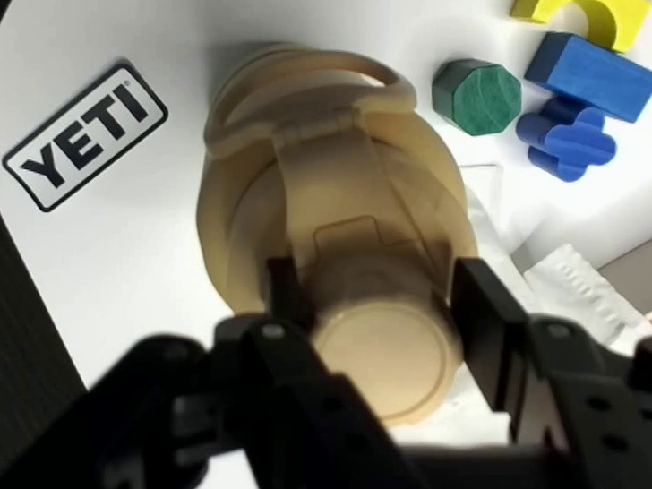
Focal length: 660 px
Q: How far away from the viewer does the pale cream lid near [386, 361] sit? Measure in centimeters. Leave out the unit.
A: 16.0
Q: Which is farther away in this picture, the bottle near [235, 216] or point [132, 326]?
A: point [132, 326]
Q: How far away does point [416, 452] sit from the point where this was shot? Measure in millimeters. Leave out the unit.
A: 99
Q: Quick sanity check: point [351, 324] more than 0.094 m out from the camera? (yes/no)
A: yes
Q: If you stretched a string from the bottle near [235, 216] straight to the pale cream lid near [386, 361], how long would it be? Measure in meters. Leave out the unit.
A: 0.071
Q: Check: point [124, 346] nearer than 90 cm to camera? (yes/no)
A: yes
